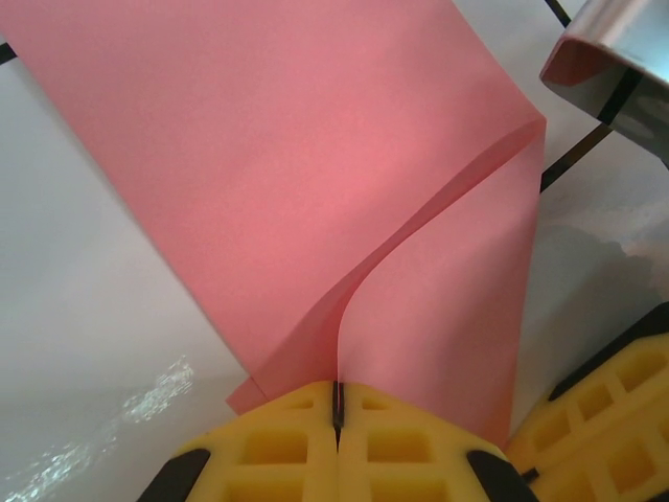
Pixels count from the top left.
**Which has the lower depth value, the spot at pixel (659, 253) or the spot at pixel (241, 282)?**
the spot at pixel (241, 282)

**Report the point-to-point distance between the sheet near (315, 157) and the spot at pixel (106, 33). Round it. Spell it out.**
six centimetres

**Is the spot at pixel (76, 97) less than 5 centimetres out from the lens? Reply YES or NO.**
NO

